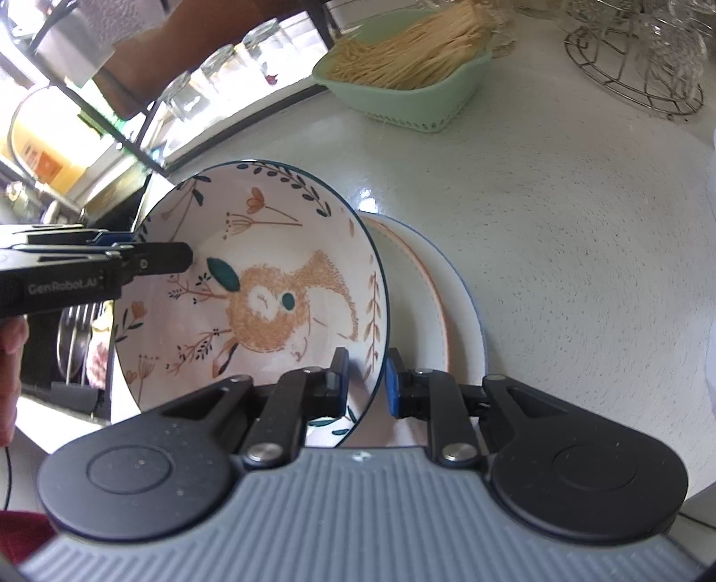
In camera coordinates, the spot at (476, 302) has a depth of 19 cm.
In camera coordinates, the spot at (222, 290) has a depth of 19 cm.
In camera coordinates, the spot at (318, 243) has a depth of 17 cm.
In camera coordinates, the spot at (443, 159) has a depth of 24 cm.
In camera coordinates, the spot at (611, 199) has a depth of 18 cm.
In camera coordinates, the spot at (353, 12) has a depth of 37 cm.
